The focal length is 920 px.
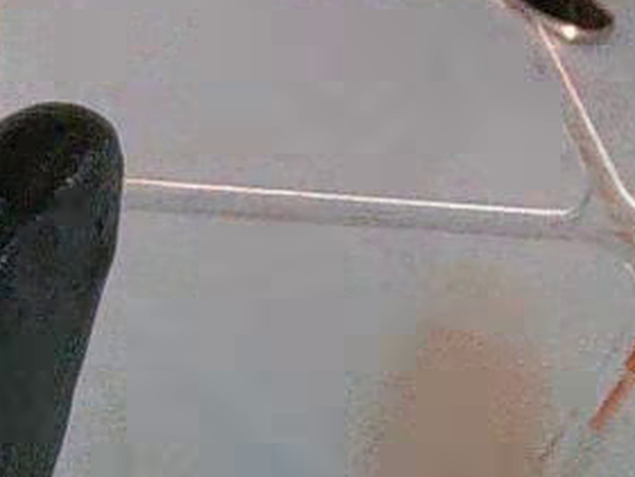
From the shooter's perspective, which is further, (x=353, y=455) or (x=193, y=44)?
(x=193, y=44)

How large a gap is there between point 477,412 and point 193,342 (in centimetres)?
4.4

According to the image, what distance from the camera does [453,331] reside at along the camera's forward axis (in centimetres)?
14.8

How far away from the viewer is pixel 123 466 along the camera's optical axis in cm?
12.8

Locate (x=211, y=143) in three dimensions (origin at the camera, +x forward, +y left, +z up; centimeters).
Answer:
(16.1, 1.9, 1.7)

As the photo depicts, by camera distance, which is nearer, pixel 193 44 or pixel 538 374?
pixel 538 374

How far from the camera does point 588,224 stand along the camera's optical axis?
16.5 centimetres

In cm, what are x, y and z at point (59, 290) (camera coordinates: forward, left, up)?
(8.4, 2.3, -0.4)

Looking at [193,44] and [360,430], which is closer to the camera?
[360,430]

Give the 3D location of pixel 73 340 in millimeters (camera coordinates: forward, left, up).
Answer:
(90, 23, -10)

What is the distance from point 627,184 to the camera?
0.569 feet

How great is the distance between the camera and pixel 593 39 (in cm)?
19.5

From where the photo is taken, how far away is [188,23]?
0.176m

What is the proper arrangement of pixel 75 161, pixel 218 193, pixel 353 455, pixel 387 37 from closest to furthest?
pixel 75 161 < pixel 353 455 < pixel 218 193 < pixel 387 37

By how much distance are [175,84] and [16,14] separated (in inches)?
1.35

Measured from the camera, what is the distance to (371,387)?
14.0 centimetres

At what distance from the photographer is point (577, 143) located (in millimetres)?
176

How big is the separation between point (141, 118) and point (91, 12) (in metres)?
0.029

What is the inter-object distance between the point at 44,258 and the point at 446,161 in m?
0.102

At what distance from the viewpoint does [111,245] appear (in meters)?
0.100

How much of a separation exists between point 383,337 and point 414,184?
32mm

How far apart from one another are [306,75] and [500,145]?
0.131ft

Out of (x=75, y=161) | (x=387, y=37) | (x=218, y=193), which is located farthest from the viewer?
(x=387, y=37)
